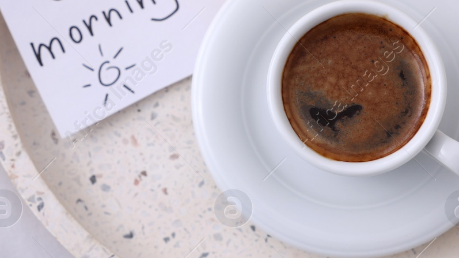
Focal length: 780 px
The note card — depth in centimeters? Just the number.

36.2

How far off is the coffee in cup @ x=356, y=87 from whoever took this picture in centimeters? Just the number.

32.3

Find the depth of the white ceramic cup @ x=428, y=125. [centimeters] Just the number.

29.3

distance from camera to the white saucer in centimeters? Just the number.

32.9

What is the distance between the camera and the point at x=84, y=209 in centimeters? Just the number.

36.0

How long would a straight line from the coffee in cup @ x=356, y=87 to the white ceramic cup @ x=428, y=125 be in centimeters? Just the number.

3.8

Could you estimate how far the point at x=111, y=251 is from the camera in centimeters? Just the number.

34.7

